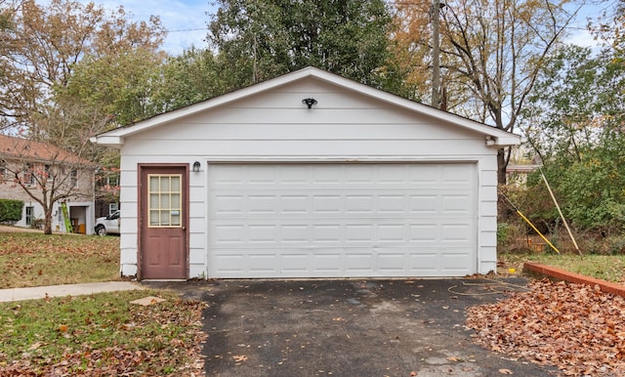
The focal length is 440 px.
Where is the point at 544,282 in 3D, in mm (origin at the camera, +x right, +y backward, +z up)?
(3825, -7328, -1554)

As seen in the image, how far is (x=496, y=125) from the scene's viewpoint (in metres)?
19.9

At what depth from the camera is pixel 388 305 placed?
6301 mm

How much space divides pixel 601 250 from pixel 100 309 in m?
11.7

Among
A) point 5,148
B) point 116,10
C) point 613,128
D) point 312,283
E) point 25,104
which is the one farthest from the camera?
point 116,10

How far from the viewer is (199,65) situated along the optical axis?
2117 cm

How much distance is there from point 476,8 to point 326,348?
18779 mm

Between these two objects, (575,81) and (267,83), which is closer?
(267,83)

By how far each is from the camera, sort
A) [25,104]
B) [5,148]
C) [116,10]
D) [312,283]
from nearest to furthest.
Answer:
[312,283] < [5,148] < [25,104] < [116,10]

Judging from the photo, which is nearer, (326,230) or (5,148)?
(326,230)

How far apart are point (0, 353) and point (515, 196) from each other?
15946 mm

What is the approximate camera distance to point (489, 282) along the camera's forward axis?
7691mm

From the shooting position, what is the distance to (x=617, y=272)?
301 inches

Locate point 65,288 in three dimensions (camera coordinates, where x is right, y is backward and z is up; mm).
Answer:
(-4006, -7219, -1626)

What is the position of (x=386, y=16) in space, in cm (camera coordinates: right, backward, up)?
(284, -1712, 664)

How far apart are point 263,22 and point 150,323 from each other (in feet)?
43.0

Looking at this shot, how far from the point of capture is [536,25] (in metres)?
18.8

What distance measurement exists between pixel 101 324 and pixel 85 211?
89.5ft

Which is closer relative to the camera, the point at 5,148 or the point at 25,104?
the point at 5,148

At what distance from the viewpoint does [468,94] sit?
821 inches

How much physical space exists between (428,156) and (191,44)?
19.6 m

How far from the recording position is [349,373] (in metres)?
3.92

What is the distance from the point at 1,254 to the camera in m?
10.9
